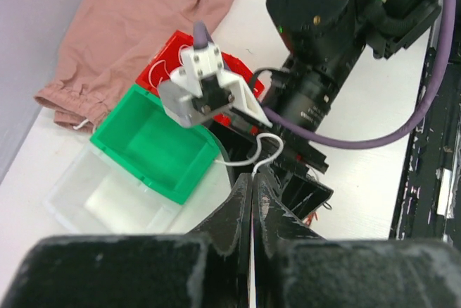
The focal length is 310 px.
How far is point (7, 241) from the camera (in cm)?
54.8
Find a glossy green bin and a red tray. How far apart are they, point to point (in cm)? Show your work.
Glossy green bin: pixel (165, 152), depth ≈ 54.5 cm
Red tray: pixel (149, 78), depth ≈ 50.9 cm
Difference across the image ≈ 12.7 cm
Depth difference = 54.5 − 50.9 = 3.6 cm
Straight-line distance = √(difference across the image² + depth difference²) = √(12.7² + 3.6²) = 13.2 cm
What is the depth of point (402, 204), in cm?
45.5
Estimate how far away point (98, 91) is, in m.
0.557
